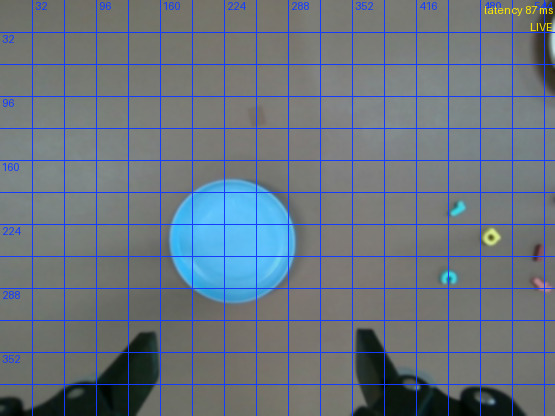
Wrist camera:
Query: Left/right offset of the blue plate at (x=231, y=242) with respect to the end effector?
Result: left by 69 mm
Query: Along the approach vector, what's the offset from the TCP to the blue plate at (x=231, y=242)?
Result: 382 mm
